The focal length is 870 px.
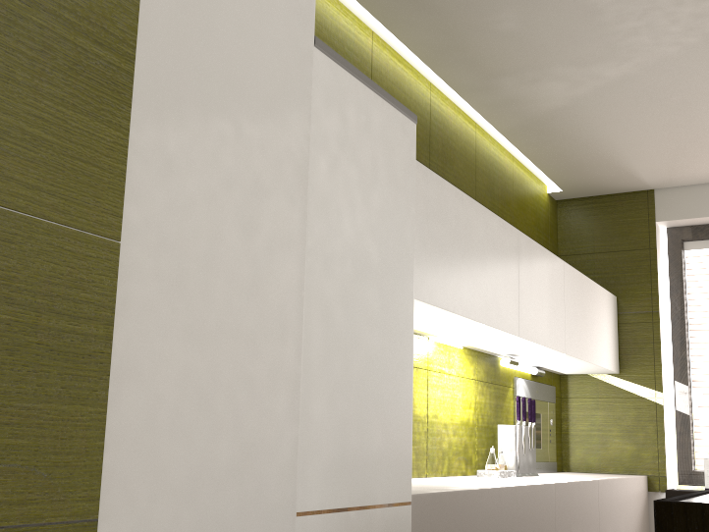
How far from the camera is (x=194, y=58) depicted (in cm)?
154

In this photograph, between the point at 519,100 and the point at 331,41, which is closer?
the point at 331,41

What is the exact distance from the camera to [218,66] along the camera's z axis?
1.60 m

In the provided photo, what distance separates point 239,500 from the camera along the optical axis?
1.55 m

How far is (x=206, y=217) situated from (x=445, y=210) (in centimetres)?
143

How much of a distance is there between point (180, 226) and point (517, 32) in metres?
2.04

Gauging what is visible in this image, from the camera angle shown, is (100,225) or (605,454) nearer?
(100,225)

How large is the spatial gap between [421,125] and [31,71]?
97.7 inches

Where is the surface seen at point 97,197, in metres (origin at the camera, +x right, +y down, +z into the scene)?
(-0.39, -0.10, 1.30)

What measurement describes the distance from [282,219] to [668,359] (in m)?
3.79

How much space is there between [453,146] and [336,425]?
2205 mm

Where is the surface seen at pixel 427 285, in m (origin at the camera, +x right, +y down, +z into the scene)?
(0.22, 0.06, 2.67)

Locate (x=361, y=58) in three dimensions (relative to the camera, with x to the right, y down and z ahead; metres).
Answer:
(0.03, -0.75, 3.14)

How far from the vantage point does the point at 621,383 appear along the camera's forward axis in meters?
4.86

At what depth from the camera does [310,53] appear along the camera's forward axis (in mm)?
1892

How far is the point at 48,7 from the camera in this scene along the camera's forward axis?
1243 millimetres

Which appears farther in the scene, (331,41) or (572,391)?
(572,391)

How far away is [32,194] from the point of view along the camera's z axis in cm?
119

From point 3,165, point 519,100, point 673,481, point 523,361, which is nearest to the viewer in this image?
point 3,165

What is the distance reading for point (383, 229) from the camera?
2.14m

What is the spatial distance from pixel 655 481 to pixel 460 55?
2.66 m

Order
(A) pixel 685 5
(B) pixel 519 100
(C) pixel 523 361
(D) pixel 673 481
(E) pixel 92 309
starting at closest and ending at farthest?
(E) pixel 92 309 → (A) pixel 685 5 → (B) pixel 519 100 → (C) pixel 523 361 → (D) pixel 673 481

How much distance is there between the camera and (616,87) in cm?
359
